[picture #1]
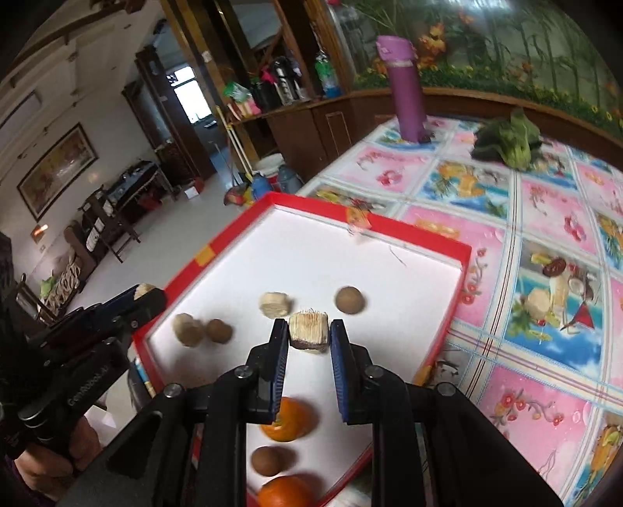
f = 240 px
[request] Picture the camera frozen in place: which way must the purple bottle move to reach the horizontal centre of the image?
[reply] left
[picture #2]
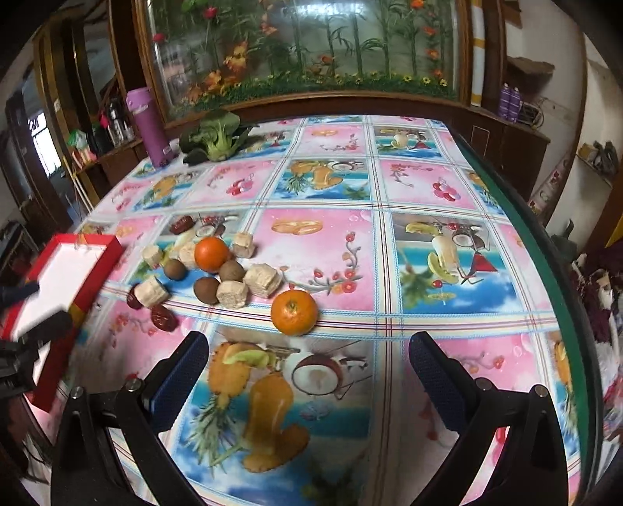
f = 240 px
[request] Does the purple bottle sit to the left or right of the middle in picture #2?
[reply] left
